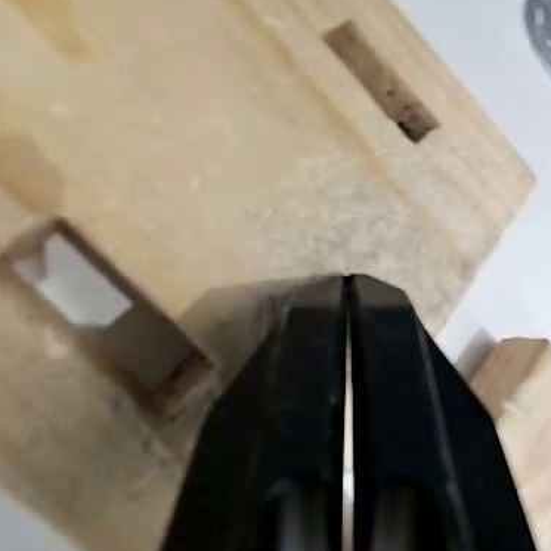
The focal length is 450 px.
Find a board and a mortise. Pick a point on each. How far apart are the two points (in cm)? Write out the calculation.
Board: pixel (172, 83), depth ~ 9.1 cm
Mortise: pixel (392, 93), depth ~ 12.5 cm
Difference across the image ~ 5.0 cm
Depth difference = 12.5 - 9.1 = 3.4 cm
Total distance = sqrt(difference across the image**2 + depth difference**2) = sqrt(5.0**2 + 3.4**2) = 6.0 cm
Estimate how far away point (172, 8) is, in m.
0.095
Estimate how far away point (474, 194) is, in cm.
12.4
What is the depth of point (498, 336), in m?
0.136
